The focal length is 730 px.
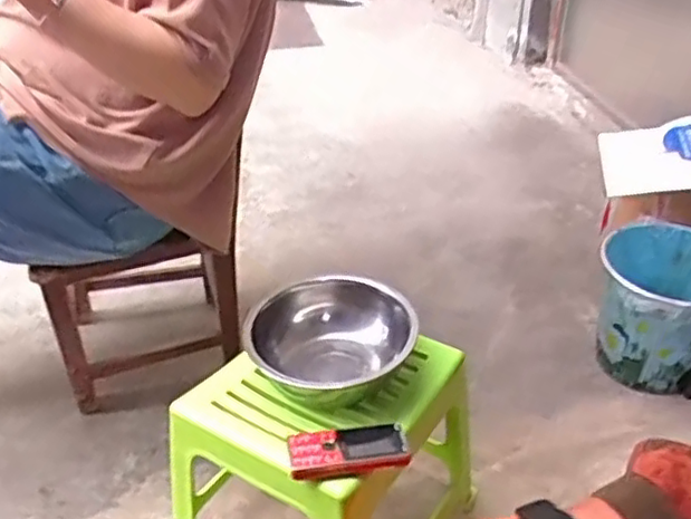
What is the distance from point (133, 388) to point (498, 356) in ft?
2.057

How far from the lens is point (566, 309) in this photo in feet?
4.333

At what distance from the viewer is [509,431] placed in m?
1.107

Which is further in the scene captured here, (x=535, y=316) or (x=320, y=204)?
(x=320, y=204)

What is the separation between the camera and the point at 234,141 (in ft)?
3.310

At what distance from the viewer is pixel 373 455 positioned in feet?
2.483

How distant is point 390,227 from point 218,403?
30.54 inches

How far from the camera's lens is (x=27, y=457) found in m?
1.145

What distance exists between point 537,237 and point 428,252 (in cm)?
26.1

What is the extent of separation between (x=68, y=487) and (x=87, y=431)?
0.107m

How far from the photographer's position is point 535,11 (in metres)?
1.916

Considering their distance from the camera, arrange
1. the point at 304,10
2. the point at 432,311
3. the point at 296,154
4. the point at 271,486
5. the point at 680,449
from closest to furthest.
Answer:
the point at 680,449 → the point at 271,486 → the point at 432,311 → the point at 296,154 → the point at 304,10

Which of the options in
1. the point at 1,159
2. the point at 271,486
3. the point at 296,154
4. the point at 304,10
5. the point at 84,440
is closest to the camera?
the point at 271,486

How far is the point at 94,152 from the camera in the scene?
0.922 meters

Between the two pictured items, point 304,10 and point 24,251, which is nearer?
point 24,251

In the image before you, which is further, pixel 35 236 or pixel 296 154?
pixel 296 154

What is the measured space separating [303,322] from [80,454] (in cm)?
49.5

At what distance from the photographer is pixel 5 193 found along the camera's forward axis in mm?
916

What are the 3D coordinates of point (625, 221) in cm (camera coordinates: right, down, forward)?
(48.8, -6.6, 124.7)

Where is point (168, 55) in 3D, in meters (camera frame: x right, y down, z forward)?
(-0.197, -0.227, 0.813)

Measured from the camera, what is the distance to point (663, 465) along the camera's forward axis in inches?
15.72

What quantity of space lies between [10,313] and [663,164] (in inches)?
47.72

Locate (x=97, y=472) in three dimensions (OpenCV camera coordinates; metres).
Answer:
(-0.376, 0.324, 1.117)
